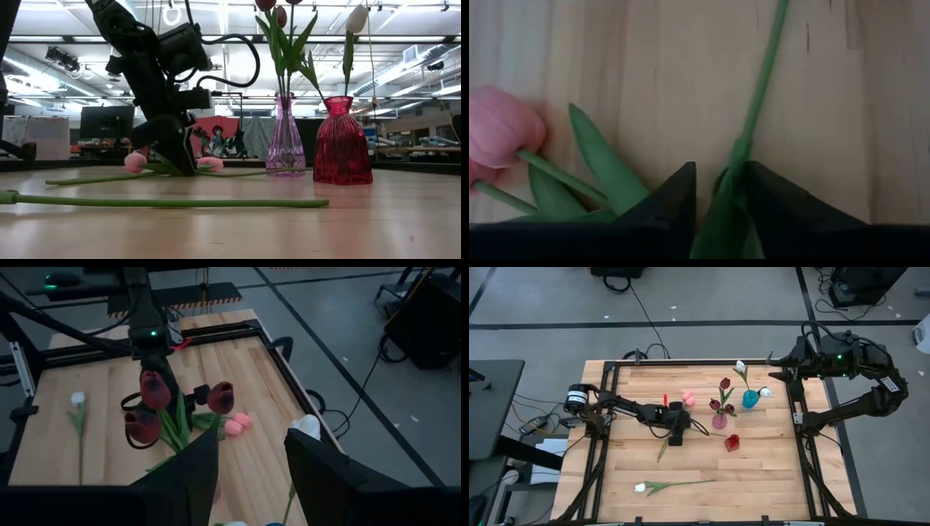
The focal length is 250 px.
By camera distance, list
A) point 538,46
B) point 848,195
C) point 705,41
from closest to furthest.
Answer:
1. point 848,195
2. point 705,41
3. point 538,46

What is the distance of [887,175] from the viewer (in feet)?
0.321

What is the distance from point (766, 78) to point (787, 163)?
39 millimetres

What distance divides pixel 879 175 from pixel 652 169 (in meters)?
0.099

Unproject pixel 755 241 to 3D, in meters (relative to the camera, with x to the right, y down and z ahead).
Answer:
(0.023, 0.047, 0.101)

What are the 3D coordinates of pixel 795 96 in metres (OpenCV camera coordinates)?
(0.043, -0.015, 0.110)

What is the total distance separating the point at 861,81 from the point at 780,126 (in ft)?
0.126

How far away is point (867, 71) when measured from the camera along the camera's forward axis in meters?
0.104

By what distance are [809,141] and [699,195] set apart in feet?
0.181

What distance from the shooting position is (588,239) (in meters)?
0.035

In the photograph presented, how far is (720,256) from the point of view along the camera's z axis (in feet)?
0.329

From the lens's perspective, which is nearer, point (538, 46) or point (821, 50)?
point (821, 50)

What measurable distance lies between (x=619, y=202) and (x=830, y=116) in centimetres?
9.8

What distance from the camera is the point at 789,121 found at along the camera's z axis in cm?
10.9

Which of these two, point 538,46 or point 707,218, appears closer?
point 707,218

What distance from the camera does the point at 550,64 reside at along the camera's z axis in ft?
0.470

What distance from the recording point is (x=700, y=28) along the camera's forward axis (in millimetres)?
124

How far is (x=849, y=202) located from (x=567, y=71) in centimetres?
15.6

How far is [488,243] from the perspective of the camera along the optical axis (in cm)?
3.5

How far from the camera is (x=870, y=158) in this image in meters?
0.100

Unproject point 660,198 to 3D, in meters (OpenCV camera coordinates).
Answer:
(-0.011, 0.020, 0.071)

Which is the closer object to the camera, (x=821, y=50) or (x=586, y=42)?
(x=821, y=50)

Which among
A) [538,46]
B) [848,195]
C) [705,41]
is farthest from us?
[538,46]
